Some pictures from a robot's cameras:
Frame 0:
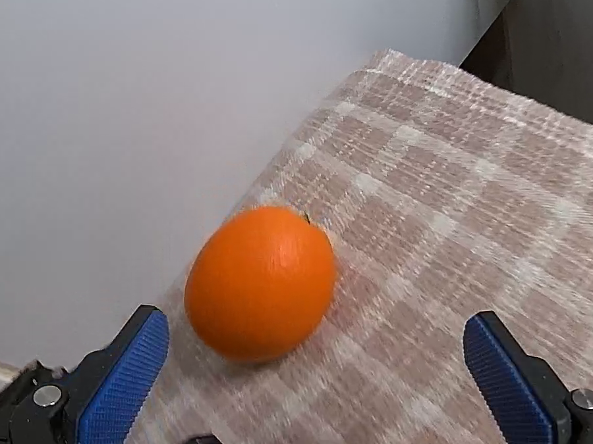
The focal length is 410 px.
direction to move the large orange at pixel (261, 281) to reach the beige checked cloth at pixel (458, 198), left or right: right
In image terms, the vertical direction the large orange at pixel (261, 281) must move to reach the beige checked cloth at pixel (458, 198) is up.
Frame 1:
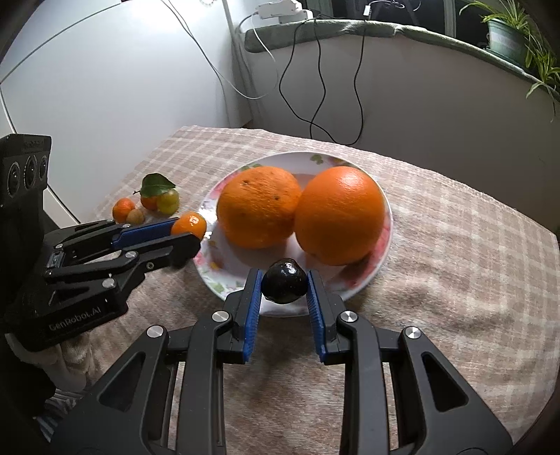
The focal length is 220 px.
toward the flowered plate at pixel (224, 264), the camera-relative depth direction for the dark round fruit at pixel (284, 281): farther
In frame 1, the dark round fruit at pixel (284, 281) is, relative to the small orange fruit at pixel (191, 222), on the right.
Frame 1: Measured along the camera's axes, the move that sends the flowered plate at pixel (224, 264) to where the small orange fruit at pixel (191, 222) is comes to 16mm left, 36mm up and 31mm back.
